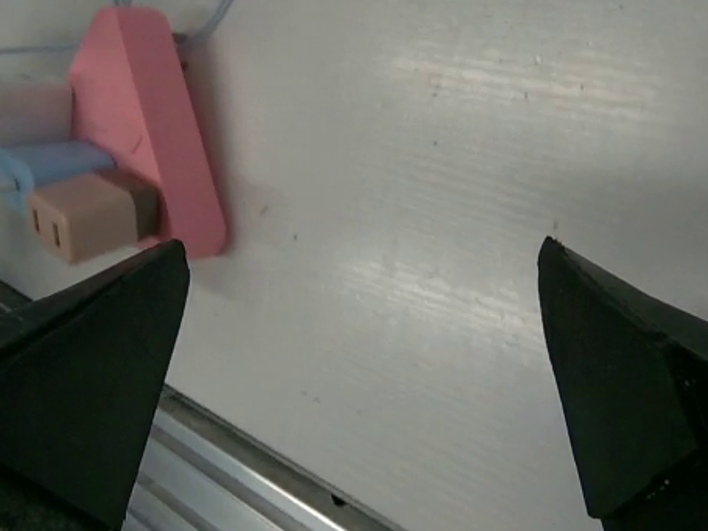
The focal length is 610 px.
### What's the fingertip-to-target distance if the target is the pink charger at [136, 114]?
197 mm

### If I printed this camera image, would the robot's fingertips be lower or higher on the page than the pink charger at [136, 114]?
lower

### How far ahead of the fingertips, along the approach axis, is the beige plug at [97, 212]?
79 mm

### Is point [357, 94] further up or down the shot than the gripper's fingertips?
up

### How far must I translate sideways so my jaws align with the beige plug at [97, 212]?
120 mm to the left

